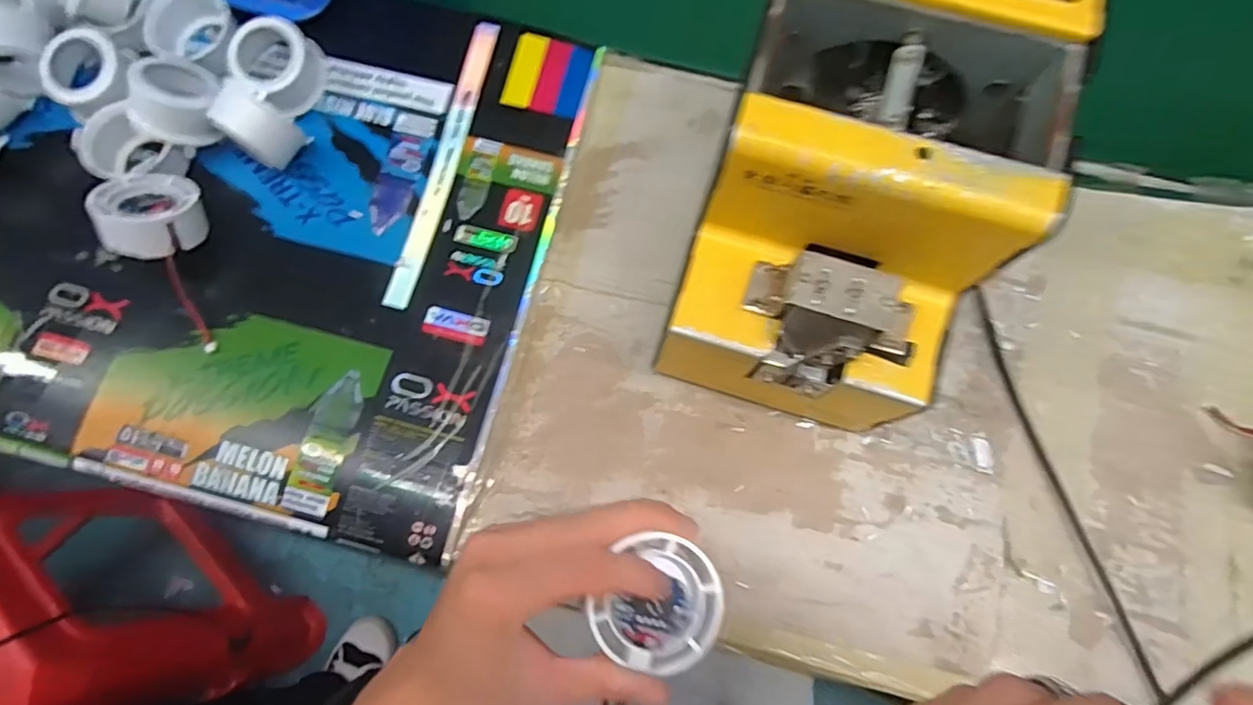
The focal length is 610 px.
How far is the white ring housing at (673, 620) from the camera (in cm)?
24.2
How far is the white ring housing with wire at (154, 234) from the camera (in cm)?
36.0
